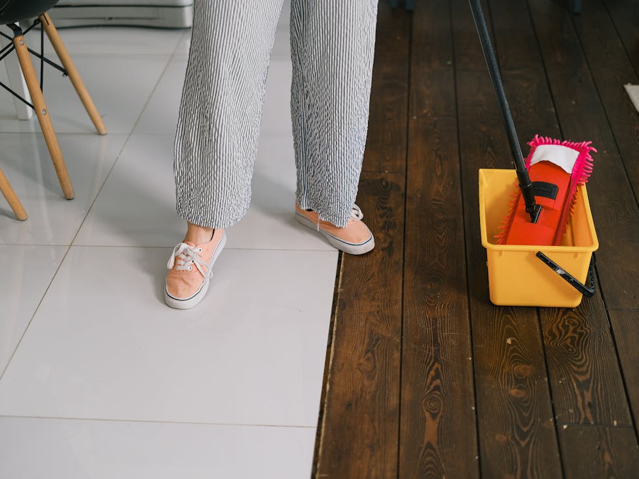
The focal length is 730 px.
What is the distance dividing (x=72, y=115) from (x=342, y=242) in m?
0.98

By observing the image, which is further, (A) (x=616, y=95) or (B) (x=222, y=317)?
(A) (x=616, y=95)

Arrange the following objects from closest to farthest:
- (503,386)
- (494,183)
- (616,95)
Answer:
1. (503,386)
2. (494,183)
3. (616,95)

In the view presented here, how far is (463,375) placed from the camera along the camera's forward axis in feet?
4.17

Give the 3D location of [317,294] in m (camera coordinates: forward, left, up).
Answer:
(1.46, 0.00, -0.11)

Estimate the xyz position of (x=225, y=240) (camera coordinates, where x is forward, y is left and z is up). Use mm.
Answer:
(1566, 202, -2)

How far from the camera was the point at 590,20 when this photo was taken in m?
2.51

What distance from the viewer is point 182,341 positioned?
4.47 feet

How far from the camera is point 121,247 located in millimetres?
1597

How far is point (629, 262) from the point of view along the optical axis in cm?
150

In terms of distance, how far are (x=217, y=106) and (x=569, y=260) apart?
673mm

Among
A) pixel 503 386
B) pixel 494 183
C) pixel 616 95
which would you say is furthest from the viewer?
pixel 616 95

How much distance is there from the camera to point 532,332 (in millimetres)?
1347

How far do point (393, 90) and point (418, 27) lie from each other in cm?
49

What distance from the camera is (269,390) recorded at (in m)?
1.26

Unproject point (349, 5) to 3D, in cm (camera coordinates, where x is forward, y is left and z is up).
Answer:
(125, -5, 40)

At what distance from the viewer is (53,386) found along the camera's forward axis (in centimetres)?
129

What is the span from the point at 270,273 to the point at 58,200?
0.60m

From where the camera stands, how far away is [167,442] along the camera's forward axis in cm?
118

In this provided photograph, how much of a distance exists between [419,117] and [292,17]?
29.7 inches

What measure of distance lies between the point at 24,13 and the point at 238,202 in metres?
0.60

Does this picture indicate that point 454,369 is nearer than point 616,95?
Yes
